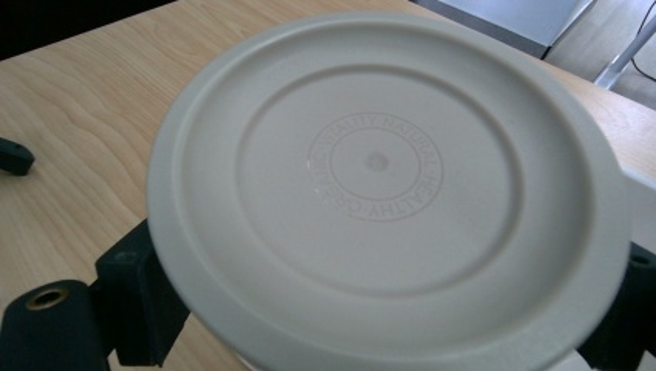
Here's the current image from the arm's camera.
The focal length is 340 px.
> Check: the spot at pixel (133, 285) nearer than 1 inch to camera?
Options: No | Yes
No
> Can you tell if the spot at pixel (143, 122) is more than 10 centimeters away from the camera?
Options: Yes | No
Yes
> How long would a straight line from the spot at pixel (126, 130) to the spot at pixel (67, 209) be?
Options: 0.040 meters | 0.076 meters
0.076 meters
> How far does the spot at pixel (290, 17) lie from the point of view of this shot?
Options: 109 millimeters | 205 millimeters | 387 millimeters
387 millimeters
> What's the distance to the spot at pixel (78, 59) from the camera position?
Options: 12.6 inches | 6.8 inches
12.6 inches
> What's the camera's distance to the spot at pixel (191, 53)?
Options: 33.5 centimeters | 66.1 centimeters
33.5 centimeters
